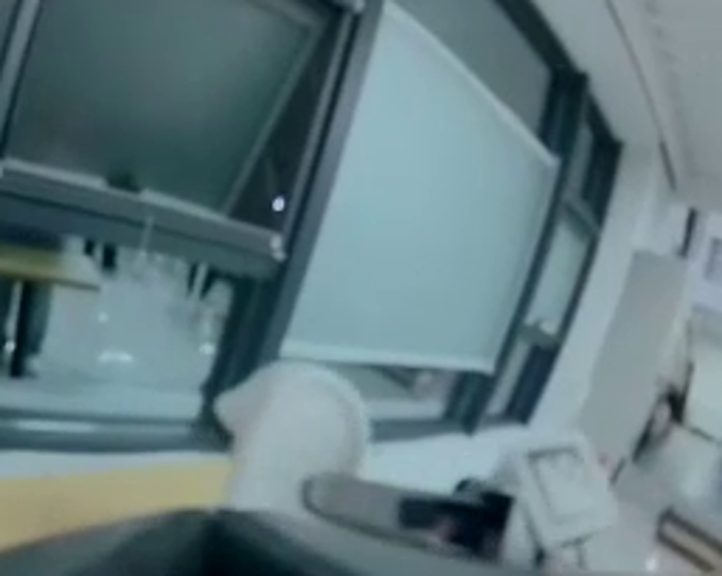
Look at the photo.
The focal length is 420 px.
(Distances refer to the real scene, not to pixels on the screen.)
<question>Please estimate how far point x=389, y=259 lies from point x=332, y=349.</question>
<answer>About 1.3 ft.</answer>
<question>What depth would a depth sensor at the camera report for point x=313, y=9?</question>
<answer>About 3.9 ft.</answer>
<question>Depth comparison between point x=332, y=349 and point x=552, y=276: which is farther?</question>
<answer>Point x=552, y=276.</answer>
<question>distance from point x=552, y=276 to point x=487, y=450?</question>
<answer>About 3.6 ft.</answer>
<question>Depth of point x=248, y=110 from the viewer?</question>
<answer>About 3.8 ft.</answer>
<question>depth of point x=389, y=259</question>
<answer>About 5.2 ft.</answer>
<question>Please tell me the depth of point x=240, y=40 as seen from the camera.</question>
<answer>About 3.5 ft.</answer>
